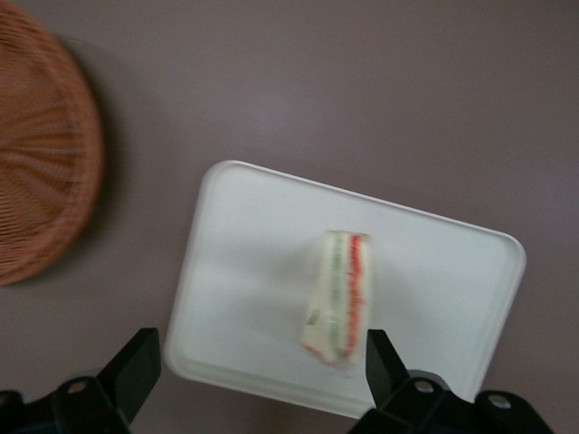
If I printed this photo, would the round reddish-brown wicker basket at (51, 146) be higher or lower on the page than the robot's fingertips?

In the photo, the round reddish-brown wicker basket at (51, 146) appears higher than the robot's fingertips.

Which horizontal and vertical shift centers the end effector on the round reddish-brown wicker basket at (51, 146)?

About 24.6 centimetres to the left and 9.6 centimetres up.

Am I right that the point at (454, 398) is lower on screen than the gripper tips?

Yes.

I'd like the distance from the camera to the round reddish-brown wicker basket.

I'd estimate 37.5 centimetres.

